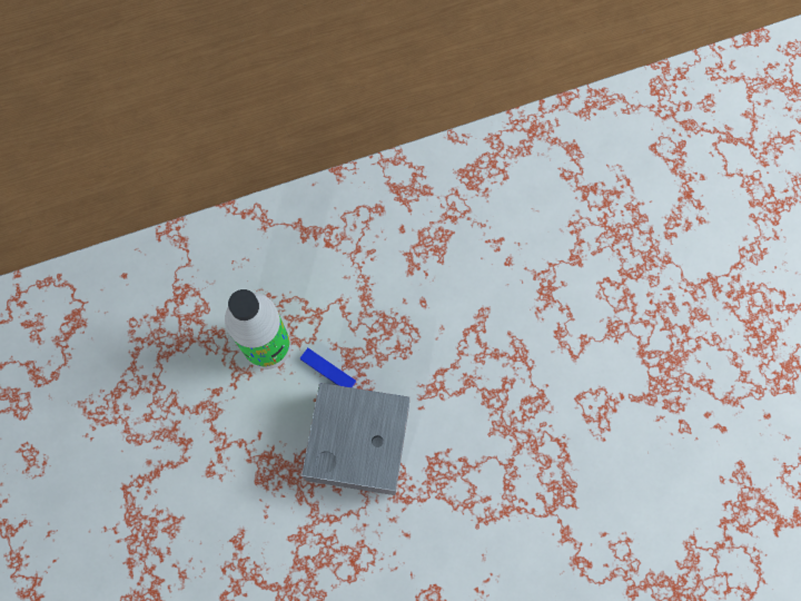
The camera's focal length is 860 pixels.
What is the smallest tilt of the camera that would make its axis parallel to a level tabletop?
Approx. 72°.
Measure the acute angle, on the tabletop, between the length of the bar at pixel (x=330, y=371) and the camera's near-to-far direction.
Approx. 56°.
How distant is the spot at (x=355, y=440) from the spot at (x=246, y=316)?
Approx. 0.191 metres.
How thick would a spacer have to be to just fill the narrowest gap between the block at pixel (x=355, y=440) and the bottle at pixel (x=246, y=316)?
Approx. 0.062 metres.
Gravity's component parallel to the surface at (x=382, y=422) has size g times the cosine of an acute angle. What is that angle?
Approx. 90°.
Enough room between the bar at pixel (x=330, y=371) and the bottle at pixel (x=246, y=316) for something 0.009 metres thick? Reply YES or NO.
YES.
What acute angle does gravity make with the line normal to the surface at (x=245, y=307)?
Approx. 0°.
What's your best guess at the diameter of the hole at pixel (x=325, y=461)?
Approx. 0.023 metres.
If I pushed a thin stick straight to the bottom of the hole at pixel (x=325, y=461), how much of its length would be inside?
Approx. 0.006 metres.
